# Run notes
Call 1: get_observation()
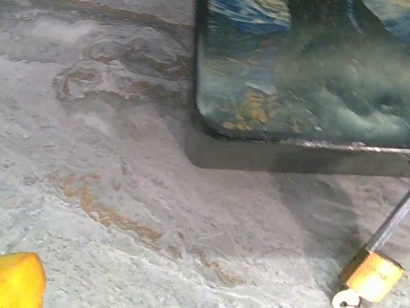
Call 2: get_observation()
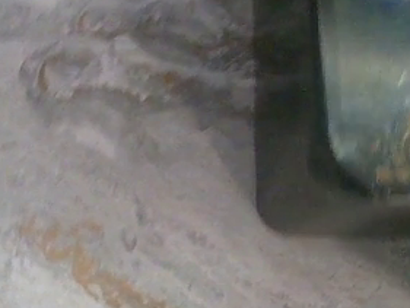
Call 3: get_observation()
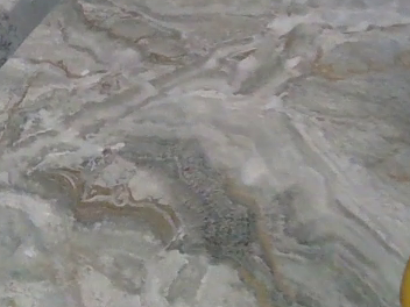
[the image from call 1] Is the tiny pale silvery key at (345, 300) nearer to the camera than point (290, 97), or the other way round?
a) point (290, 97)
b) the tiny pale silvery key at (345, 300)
a) point (290, 97)
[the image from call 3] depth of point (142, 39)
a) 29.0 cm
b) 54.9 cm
a) 29.0 cm
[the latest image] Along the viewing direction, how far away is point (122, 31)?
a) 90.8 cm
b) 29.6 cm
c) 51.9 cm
b) 29.6 cm
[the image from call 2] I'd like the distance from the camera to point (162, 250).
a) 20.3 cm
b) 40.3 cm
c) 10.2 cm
a) 20.3 cm
